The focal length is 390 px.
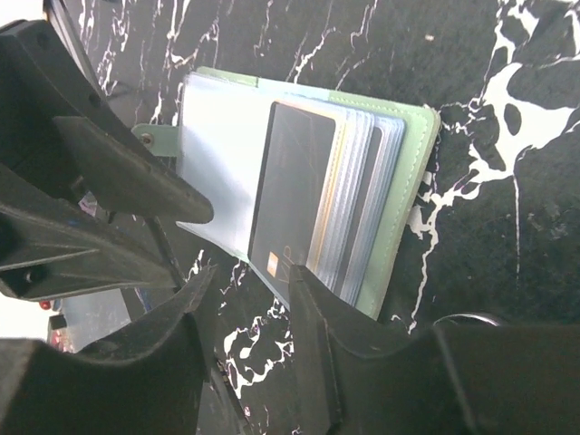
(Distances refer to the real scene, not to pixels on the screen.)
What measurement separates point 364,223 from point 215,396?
0.23 metres

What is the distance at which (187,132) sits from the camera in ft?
0.75

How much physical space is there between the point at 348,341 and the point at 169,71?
28.8 cm

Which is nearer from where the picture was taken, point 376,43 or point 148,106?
point 376,43

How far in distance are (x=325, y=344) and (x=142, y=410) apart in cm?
4.3

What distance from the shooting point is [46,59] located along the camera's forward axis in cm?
17.0

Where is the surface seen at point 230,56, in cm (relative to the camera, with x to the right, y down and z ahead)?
(-3.7, -9.9, 24.1)

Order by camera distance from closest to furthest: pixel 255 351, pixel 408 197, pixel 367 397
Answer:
pixel 367 397 → pixel 408 197 → pixel 255 351

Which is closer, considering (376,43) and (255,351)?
(376,43)

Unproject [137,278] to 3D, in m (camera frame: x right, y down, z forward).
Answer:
(-0.069, 0.028, 0.173)

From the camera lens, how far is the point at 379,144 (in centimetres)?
14.8

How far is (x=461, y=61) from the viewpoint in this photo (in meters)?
0.14

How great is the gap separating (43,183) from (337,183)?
5.78 inches

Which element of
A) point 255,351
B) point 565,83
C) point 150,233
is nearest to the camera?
point 565,83

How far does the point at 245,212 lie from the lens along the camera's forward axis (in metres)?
0.22

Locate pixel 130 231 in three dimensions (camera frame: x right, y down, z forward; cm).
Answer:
(-17.2, 1.5, 41.1)

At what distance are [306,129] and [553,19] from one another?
0.09 meters

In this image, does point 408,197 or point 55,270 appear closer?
point 408,197

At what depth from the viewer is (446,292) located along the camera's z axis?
15.1cm

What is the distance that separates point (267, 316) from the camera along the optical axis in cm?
23.7

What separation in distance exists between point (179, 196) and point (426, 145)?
11.6cm

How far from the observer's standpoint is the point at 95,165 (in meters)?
0.20

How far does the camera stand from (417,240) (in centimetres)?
15.8
